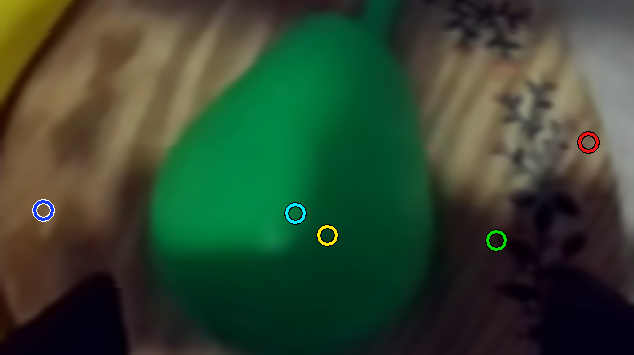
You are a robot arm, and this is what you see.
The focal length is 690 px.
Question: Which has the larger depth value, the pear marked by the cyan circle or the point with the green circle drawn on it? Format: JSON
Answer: {"answer": "point with the green circle drawn on it"}

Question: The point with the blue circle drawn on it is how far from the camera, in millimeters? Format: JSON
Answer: {"answer_mm": 195}

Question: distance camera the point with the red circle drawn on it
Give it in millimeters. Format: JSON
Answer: {"answer_mm": 166}

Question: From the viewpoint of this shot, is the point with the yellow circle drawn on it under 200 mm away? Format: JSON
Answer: {"answer": true}

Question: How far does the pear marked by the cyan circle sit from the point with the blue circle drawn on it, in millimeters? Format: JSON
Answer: {"answer_mm": 98}

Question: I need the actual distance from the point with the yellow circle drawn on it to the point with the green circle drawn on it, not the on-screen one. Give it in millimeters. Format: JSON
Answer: {"answer_mm": 57}

